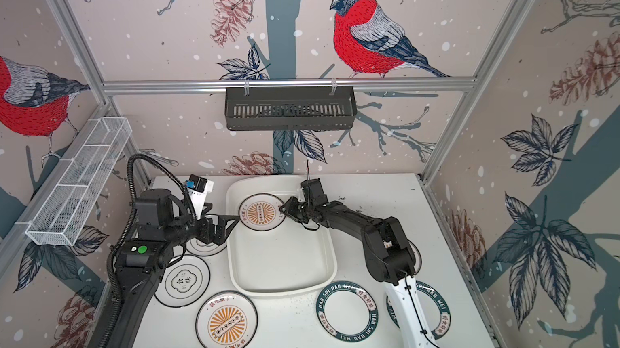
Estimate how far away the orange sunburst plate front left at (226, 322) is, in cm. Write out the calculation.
Real span ≈ 18.2 cm
Edges: (195, 322), (257, 322)
Span in the image = 257 − 195 = 62 px
Focal length ≈ 290 px
Distance = focal length × real span / span in the image = 290 × 18.2 / 62 = 85.1 cm
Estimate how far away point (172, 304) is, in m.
0.887
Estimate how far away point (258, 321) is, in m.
0.846
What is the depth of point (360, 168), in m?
1.255
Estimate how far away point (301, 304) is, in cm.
89.5
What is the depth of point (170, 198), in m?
0.567
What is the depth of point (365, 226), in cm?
69.0
